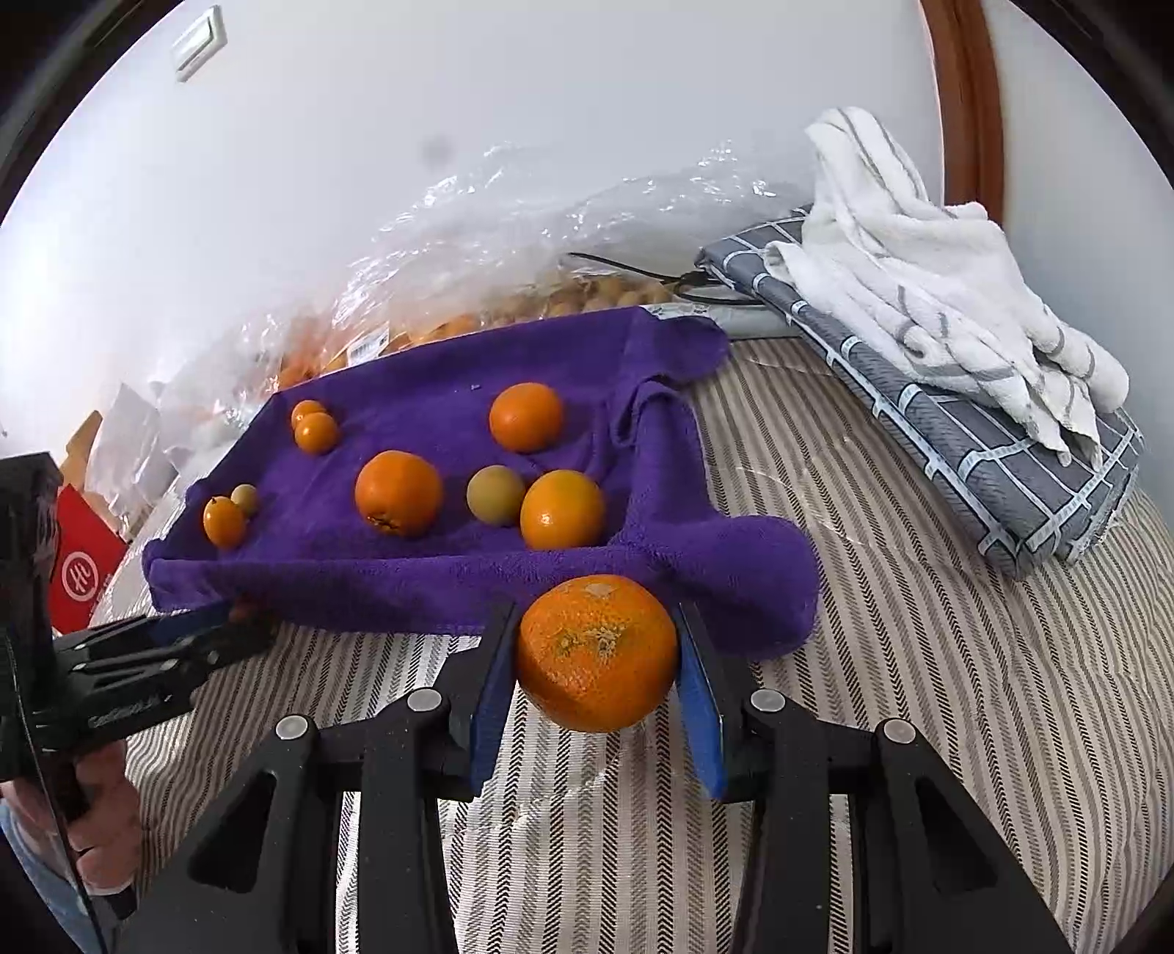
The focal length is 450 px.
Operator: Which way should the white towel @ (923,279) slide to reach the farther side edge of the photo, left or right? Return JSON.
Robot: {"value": "left"}
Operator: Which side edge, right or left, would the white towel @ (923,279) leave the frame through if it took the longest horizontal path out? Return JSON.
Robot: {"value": "left"}
